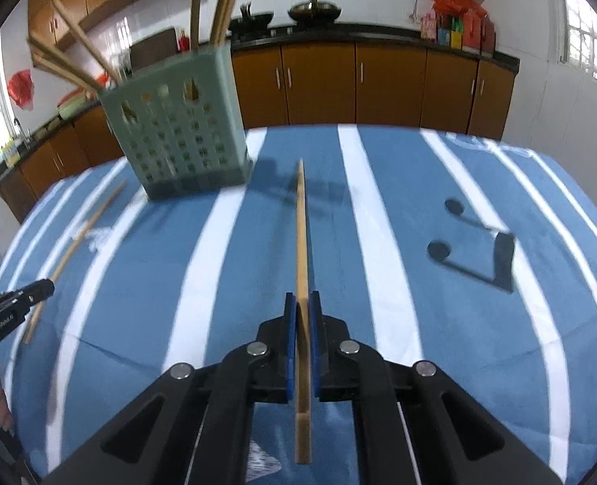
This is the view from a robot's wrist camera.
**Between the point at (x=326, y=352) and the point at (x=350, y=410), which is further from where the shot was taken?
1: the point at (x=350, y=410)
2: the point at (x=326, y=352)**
1

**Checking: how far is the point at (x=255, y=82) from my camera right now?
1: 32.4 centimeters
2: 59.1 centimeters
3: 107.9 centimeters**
3

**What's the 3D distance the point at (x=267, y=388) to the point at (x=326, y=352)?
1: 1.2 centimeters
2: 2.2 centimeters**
2

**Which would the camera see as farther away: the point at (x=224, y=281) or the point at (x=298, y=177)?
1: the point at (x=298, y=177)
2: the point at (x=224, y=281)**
1

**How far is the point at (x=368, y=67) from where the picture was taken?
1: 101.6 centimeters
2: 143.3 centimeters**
1

